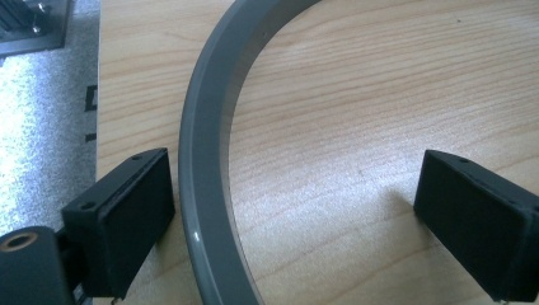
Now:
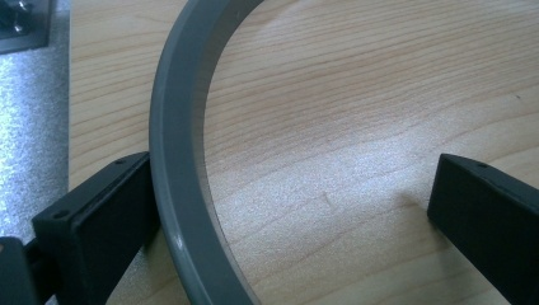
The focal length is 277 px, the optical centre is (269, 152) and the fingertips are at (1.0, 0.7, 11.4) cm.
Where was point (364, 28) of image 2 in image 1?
[395, 53]
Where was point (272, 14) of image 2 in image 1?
[300, 35]
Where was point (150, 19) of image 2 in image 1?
[179, 37]
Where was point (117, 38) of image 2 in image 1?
[146, 55]
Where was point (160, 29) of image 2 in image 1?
[189, 47]
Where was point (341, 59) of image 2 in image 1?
[372, 84]
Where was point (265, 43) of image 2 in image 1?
[293, 66]
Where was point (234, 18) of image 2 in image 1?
[261, 39]
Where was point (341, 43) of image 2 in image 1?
[372, 68]
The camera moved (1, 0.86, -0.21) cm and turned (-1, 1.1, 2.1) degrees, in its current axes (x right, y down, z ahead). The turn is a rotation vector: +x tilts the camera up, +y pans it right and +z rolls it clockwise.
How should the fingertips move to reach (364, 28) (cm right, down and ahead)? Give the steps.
Match in image 1: (395, 53)
Lens distortion: small
With the camera's turn undone = (395, 53) rotated by (1, -1.1, -2.1) degrees = (386, 44)
Disparity in x = 386 - 364 = 22 px
Pixels from centre = 386 - 269 = 117 px
Depth = (focal length × move right - pixels from centre × move ahead) / disparity = (277 × 1 - 117 × (-0.21)) / 22 = (277 - (-24.57)) / 22 = 301.57 / 22 = 13.7 cm
Right of the camera = (x - centre x) × depth / focal length = (364 - 269) × 13.7 / 277 = 4.7 cm
Down from the camera = (y - centre y) × depth / focal length = (28 - 152) × 13.7 / 277 = -6.1 cm
Offset = (right, down, depth) - fingertips = (4.7, -6.1, 13.7) - (1.0, 0.7, 11.4) = (3.7, -6.8, 2.3) cm
Between the fingers? no
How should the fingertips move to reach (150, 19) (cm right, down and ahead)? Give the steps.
Match in image 1: (179, 37)
Lens distortion: small
With the camera's turn undone = (179, 37) rotated by (1, -1.1, -2.1) degrees = (168, 34)
Disparity in x = 168 - 150 = 18 px
Pixels from centre = 168 - 269 = -101 px
Depth = (focal length × move right - pixels from centre × move ahead) / disparity = (277 × 1 - (-101) × (-0.21)) / 18 = (277 - 21.21) / 18 = 255.79 / 18 = 14.2 cm
Right of the camera = (x - centre x) × depth / focal length = (150 - 269) × 14.2 / 277 = -6.1 cm
Down from the camera = (y - centre y) × depth / focal length = (19 - 152) × 14.2 / 277 = -6.8 cm
Offset = (right, down, depth) - fingertips = (-6.1, -6.8, 14.2) - (1.0, 0.7, 11.4) = (-7.1, -7.5, 2.8) cm
Between the fingers? no
